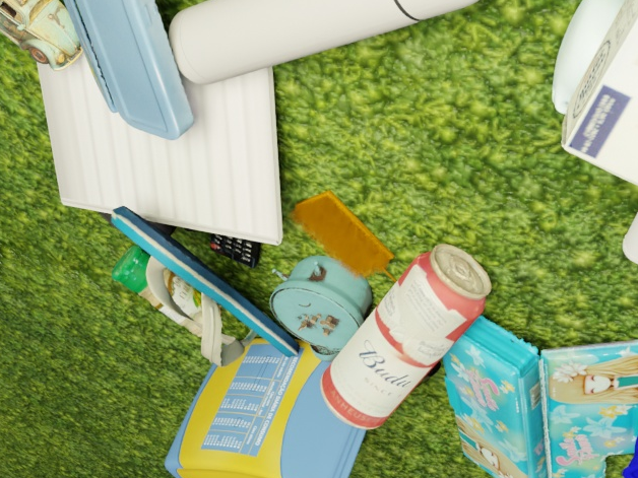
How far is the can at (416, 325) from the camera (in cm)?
75.3
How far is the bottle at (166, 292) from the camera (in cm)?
93.0
